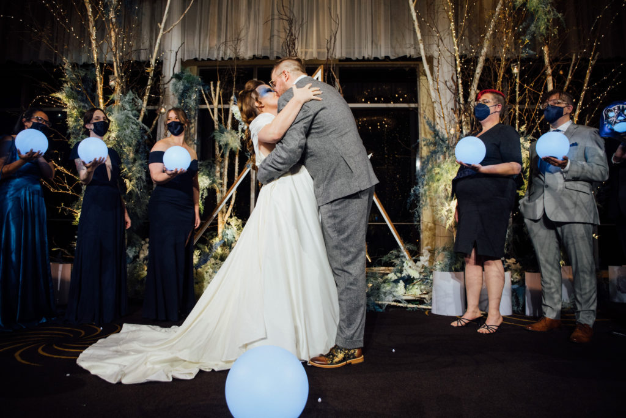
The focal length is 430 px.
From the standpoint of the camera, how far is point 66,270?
13.8ft

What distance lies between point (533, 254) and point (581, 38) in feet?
10.3

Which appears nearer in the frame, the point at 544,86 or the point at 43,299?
the point at 43,299

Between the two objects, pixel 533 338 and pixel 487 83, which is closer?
pixel 533 338

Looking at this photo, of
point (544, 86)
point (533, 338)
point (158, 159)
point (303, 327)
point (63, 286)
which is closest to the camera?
point (303, 327)

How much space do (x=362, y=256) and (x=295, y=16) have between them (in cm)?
479

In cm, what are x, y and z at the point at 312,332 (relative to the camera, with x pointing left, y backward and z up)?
(0, -214, -62)

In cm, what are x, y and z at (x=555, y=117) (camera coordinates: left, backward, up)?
(-167, -295, 63)

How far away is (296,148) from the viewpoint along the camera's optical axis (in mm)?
2145

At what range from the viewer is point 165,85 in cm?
612

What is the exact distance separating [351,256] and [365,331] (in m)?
1.06

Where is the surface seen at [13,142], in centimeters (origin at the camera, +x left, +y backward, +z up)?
(222, -317, 49)

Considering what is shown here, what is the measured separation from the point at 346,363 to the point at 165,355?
0.90 metres

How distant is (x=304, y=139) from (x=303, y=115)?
0.39 ft

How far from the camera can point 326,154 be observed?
7.19ft

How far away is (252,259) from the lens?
7.34 ft

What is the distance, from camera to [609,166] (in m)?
3.32

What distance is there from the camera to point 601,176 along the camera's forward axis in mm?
2754

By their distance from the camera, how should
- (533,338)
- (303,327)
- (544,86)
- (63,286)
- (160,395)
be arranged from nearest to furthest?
(160,395) < (303,327) < (533,338) < (63,286) < (544,86)

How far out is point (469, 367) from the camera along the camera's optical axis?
2170mm

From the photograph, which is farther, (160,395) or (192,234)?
(192,234)

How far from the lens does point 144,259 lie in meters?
4.95

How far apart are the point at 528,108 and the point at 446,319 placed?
3.78 meters
